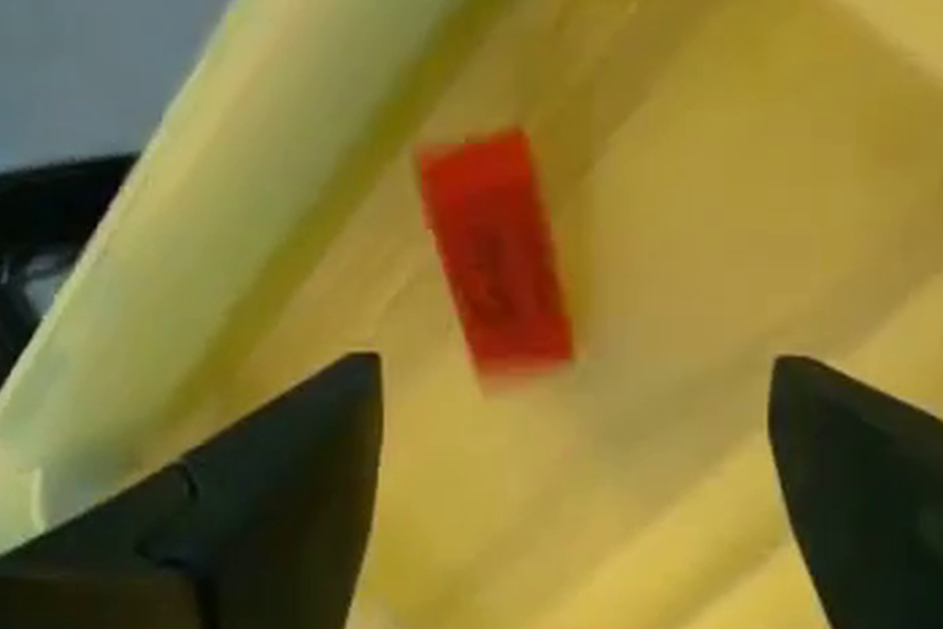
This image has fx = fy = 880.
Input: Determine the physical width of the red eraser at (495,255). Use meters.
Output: roughly 0.020 meters
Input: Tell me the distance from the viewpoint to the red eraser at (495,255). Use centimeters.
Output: I'd estimate 16.4 centimeters.
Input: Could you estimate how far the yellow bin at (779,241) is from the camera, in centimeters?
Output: I'd say 15.5 centimeters.
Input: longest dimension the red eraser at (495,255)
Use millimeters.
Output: 46 millimeters end to end.
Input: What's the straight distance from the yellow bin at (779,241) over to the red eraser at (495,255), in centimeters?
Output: Best guess: 5.1 centimeters.
